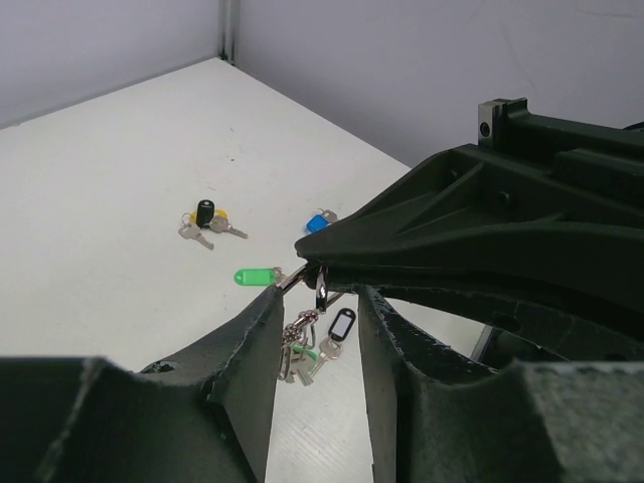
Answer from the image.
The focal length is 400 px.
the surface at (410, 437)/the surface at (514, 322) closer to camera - The surface at (410, 437).
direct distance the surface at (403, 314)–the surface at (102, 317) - 14 in.
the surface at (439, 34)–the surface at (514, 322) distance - 24 in.
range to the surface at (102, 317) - 16 in.
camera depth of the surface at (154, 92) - 28 in.
